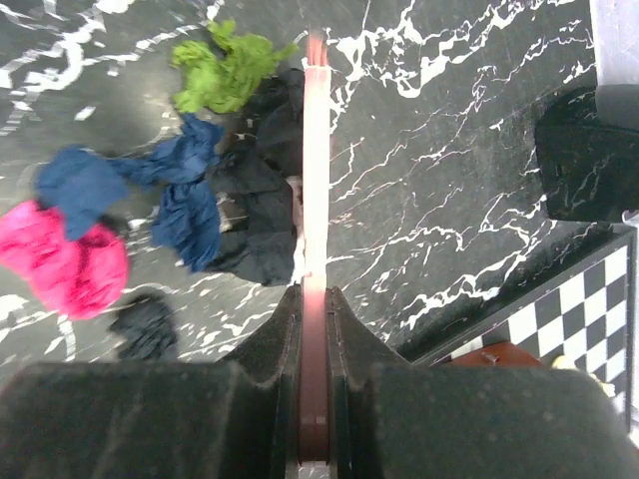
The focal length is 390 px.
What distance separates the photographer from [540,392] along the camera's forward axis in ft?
0.105

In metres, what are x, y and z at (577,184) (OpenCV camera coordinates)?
(0.234, -0.054, 0.352)

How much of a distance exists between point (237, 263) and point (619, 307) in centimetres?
45.0

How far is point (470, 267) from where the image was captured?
1.201ft

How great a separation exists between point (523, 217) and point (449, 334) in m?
0.137

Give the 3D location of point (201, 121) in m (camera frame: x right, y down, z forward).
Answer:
(-0.070, -0.072, 0.230)

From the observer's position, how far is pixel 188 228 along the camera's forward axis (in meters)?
0.238

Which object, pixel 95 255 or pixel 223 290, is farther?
pixel 223 290

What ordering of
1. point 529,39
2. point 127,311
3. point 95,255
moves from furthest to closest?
1. point 529,39
2. point 127,311
3. point 95,255

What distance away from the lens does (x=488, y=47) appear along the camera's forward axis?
1.032 ft

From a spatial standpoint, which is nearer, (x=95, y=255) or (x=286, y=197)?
(x=95, y=255)

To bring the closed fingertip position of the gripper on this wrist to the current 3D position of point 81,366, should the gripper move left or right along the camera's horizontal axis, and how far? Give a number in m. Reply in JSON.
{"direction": "left", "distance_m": 0.019}

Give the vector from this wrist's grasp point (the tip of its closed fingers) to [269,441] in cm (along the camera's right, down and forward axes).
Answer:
(-0.5, 0.6, -9.8)

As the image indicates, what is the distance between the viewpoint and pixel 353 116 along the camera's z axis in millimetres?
282

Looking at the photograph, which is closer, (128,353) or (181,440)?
(181,440)

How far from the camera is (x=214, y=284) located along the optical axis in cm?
27.0

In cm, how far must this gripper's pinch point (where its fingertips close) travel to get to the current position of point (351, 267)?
16.6

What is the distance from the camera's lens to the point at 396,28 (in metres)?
0.279

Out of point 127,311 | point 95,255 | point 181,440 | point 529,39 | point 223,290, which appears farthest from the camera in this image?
point 529,39

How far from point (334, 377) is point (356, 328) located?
32 mm

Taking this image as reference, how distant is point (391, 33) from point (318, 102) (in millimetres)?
184

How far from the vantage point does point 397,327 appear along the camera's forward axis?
34.7 centimetres

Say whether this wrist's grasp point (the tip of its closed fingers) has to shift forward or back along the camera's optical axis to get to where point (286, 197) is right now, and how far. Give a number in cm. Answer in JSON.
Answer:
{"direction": "forward", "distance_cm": 10.1}

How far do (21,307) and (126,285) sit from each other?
57 millimetres

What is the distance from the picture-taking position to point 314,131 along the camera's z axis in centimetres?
13.4

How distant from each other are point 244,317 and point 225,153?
11.7 cm

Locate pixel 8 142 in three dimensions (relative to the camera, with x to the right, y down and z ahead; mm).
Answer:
(-166, -54, 206)
